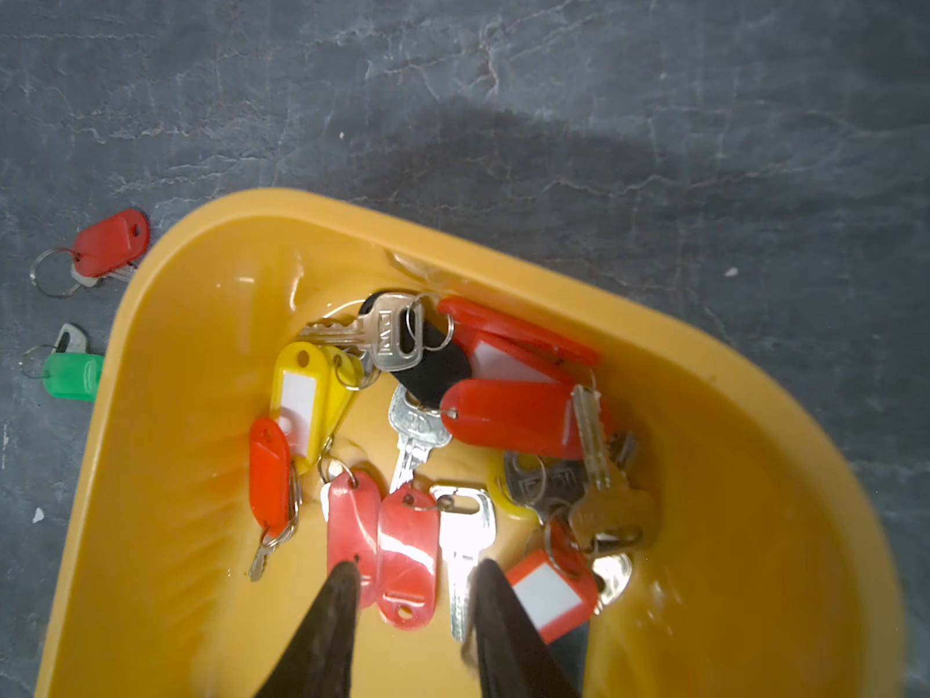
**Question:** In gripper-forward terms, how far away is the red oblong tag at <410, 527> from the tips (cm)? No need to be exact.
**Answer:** To be level with the red oblong tag at <410, 527>, the gripper must still advance 3cm.

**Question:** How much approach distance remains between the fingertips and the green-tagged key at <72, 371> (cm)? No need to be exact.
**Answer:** The remaining forward travel before the fingers are even with the green-tagged key at <72, 371> is 11cm.

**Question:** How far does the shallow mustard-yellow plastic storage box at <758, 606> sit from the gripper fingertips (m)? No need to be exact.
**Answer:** The shallow mustard-yellow plastic storage box at <758, 606> is located 0.07m from the end effector's fingertips.

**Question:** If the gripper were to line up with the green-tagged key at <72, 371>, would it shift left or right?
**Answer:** Compared with the jaws, the green-tagged key at <72, 371> is off to the left.

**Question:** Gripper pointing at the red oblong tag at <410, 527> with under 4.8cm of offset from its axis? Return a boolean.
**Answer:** true

